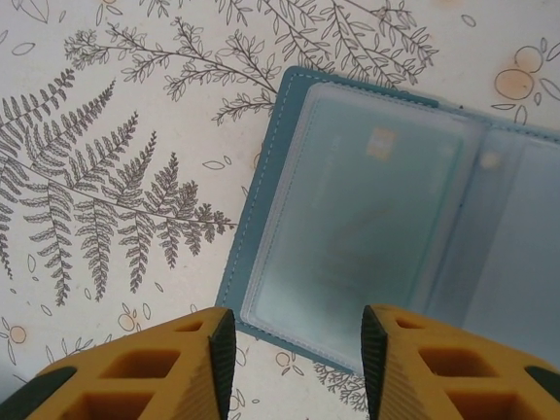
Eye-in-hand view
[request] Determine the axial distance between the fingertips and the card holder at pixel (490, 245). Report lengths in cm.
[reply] 4.0
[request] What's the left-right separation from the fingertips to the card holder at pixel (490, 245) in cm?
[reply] 6.6 to the right
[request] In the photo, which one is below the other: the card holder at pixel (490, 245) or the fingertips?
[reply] the fingertips
